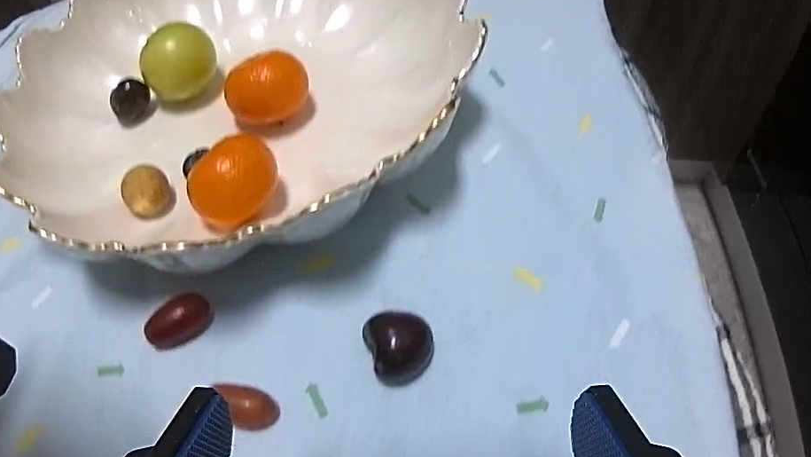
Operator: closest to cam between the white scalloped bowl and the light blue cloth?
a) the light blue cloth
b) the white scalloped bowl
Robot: a)
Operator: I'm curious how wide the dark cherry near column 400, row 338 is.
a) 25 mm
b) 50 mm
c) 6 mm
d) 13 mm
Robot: a)
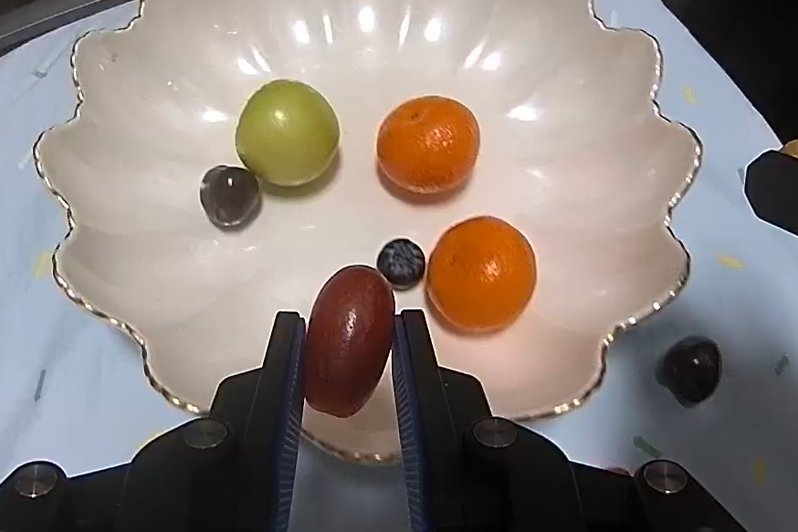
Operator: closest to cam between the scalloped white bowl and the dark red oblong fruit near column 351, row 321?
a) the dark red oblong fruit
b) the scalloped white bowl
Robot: a)
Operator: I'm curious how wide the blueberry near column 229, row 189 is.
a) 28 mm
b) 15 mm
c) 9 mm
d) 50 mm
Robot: a)
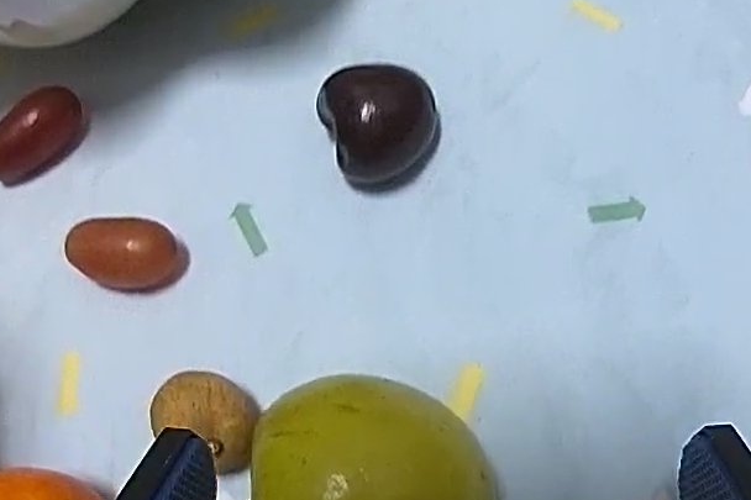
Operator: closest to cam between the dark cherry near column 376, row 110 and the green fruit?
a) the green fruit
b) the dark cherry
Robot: a)
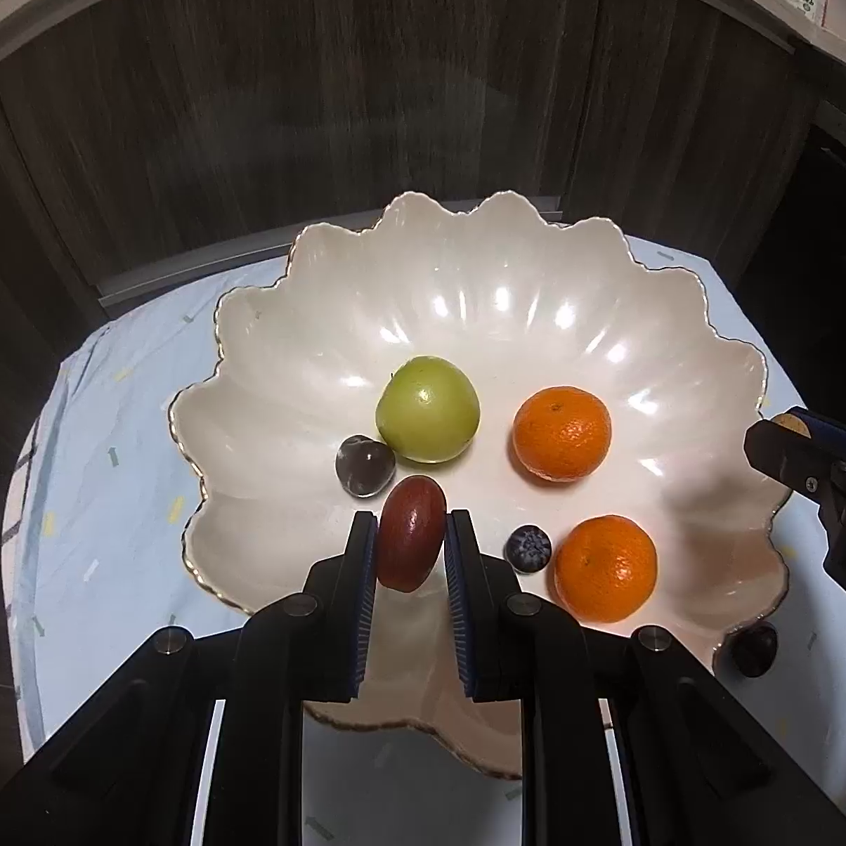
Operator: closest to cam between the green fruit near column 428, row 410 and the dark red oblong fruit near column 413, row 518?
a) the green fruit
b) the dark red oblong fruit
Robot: b)
